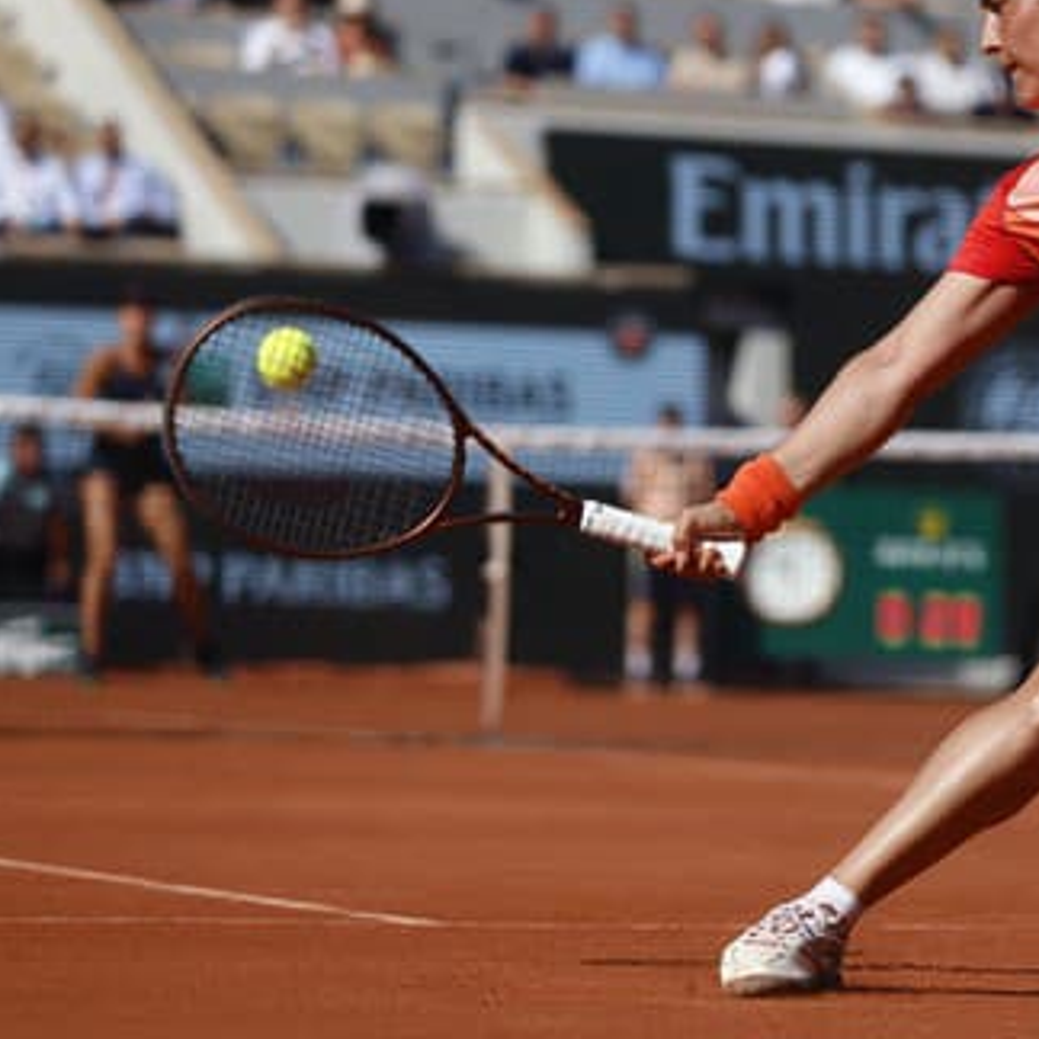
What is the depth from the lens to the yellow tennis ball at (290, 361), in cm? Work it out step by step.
Opposite edges: (287, 325), (286, 390)
Actual span across the view ≈ 13.3 cm
Apparent span = sqrt((287 - 286)^2 + (390 - 325)^2) = 65 px
Focal length ≈ 4000 px
Distance from the camera = focal length * actual span / apparent span = 4000 * 13.3 / 65 = 818.5 cm
